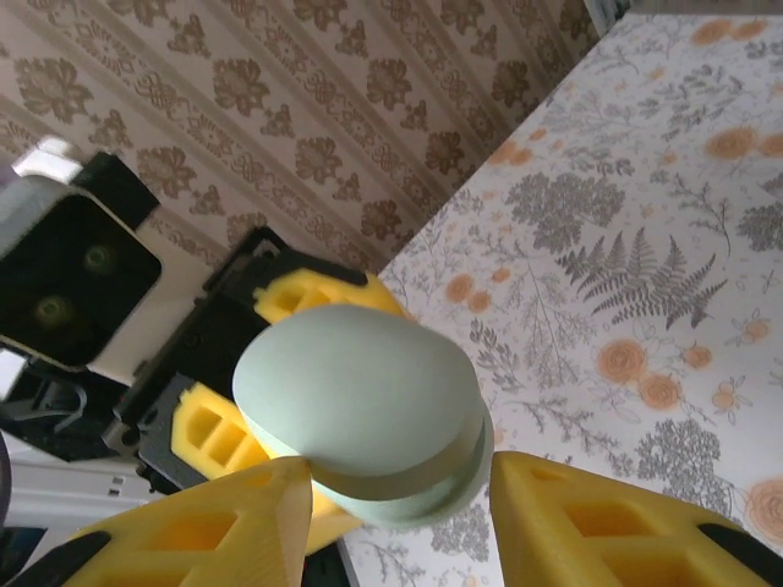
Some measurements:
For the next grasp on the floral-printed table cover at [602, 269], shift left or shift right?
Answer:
right
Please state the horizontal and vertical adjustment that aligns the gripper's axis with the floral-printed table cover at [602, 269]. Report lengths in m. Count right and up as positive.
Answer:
[0.205, -0.105]
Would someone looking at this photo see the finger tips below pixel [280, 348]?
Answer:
yes
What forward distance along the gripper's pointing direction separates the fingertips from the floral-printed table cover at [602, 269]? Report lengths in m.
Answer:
0.362
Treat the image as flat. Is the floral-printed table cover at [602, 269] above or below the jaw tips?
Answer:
above
